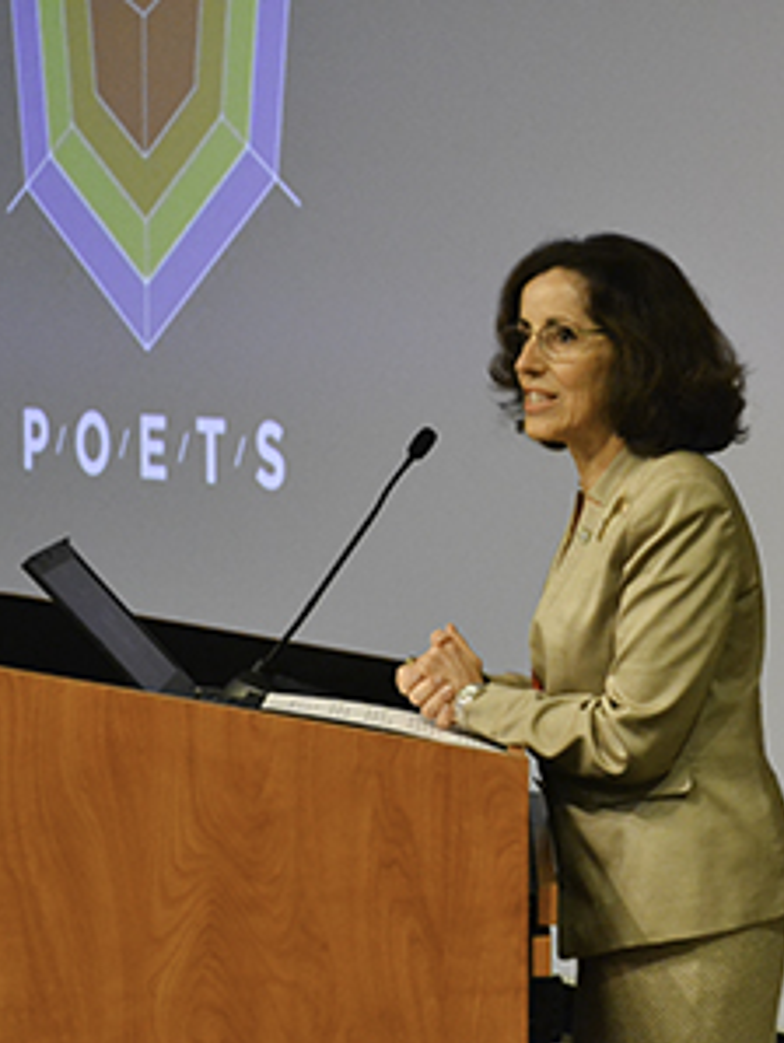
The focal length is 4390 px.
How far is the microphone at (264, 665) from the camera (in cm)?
473.9
